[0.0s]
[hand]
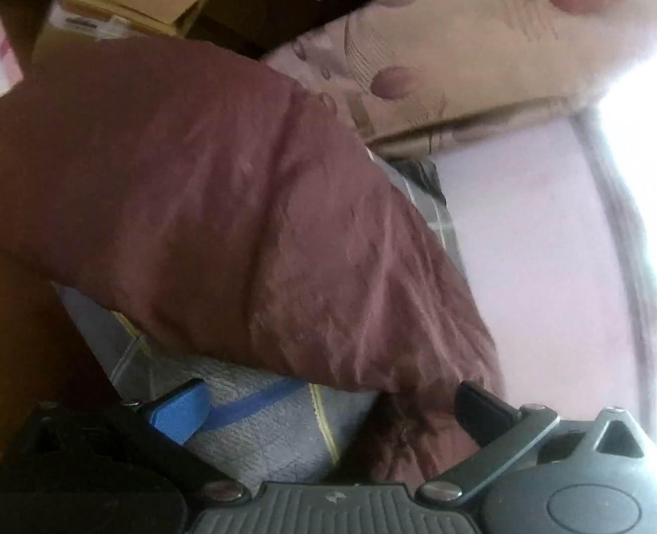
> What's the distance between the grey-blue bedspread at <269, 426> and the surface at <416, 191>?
43.5cm.
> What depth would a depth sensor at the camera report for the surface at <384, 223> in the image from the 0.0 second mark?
22.5cm.
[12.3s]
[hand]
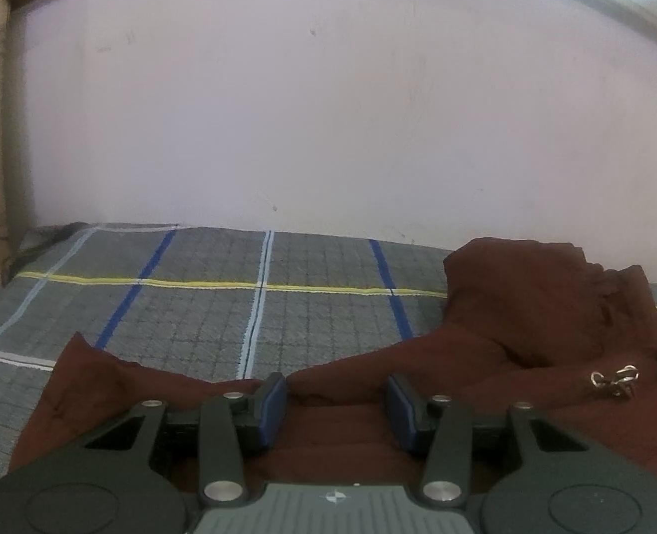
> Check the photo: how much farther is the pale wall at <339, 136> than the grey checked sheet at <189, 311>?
10.1cm.
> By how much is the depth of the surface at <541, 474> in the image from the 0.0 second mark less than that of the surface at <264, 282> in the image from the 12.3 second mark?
24.9cm.
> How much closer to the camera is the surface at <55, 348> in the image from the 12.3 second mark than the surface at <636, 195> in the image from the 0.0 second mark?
34.3cm.
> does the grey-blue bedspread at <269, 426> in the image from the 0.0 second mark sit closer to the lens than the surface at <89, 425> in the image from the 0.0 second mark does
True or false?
False.
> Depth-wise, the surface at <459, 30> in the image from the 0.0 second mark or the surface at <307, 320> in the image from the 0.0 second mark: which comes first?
The surface at <307, 320> in the image from the 0.0 second mark.
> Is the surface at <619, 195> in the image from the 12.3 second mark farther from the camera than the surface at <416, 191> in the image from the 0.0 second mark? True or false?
False.
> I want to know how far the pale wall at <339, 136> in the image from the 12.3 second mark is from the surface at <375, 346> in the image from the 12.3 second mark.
22.2cm.
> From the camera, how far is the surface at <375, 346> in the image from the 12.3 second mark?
24.8cm.
